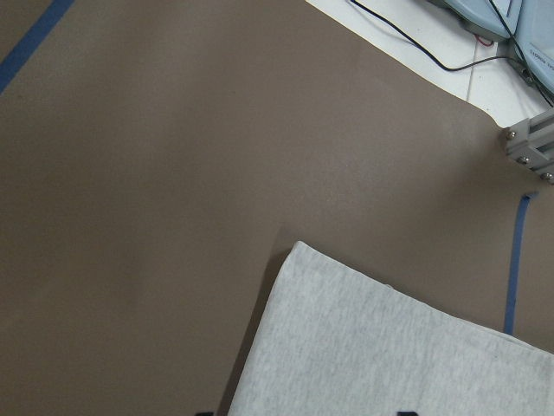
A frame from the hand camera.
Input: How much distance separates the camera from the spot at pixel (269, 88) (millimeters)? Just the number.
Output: 301
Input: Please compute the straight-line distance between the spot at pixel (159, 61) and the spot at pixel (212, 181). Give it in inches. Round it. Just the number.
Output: 4
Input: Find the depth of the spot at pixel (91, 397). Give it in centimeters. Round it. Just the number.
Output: 21
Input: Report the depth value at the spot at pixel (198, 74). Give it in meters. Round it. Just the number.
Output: 0.28
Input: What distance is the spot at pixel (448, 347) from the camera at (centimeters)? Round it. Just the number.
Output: 29
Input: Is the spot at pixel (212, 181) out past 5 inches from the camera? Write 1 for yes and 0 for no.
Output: 1
